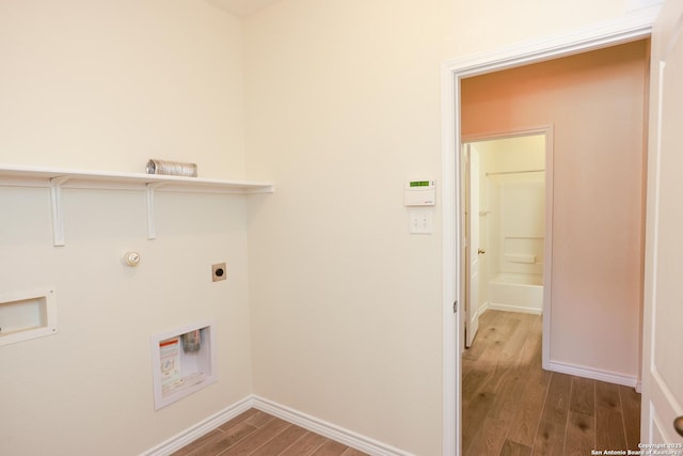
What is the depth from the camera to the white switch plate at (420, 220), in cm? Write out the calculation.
Edge pixels: (420, 207), (420, 234)
Actual size parallel to the image plane: about 14.4 cm
Size in the image = 234 - 207 = 27 px
Focal length: about 360 px
Distance from the camera = focal length * actual size / size in the image = 360 * 14.4 / 27 = 192.0 cm
